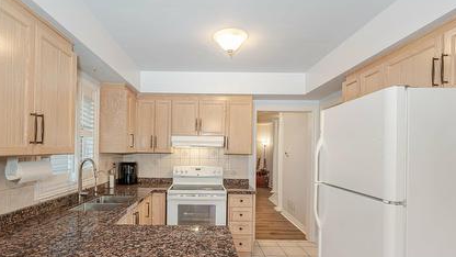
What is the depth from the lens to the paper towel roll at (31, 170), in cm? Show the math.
Edge pixels: (4, 170), (52, 171)
Physical span parallel to the image plane ≈ 29.1 cm
Span in the image = √((52 - 4)² + (171 - 170)²) = 48 px
Focal length ≈ 270 px
Distance = focal length · physical span / span in the image = 270 · 29.1 / 48 = 163.7 cm
